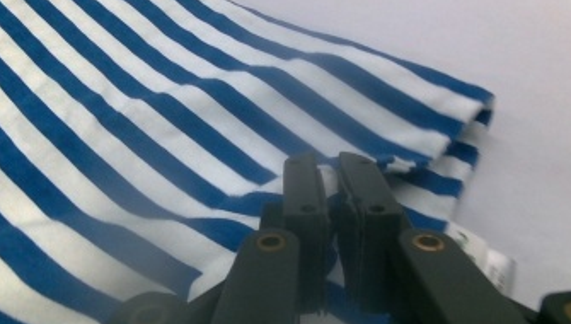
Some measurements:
farther from camera: point column 275, row 254 or the striped cloth at column 103, row 101?
the striped cloth at column 103, row 101
farther from camera: point column 265, row 81 or point column 261, row 283?
point column 265, row 81
farther from camera: point column 432, row 214 or point column 34, row 72?
point column 34, row 72
How far does the camera sit from point column 239, row 108? A rough figure will do.
16 cm
Is distance camera to point column 334, row 81 smaller than 10 cm? (Y/N)
N
If I drew a straight line from point column 34, row 72 to the striped cloth at column 103, row 101, how long would it be? A rough figure will do.
5 cm
Please estimate how far point column 334, row 81 lies from point column 239, row 108. A rough figure will do.
4 cm
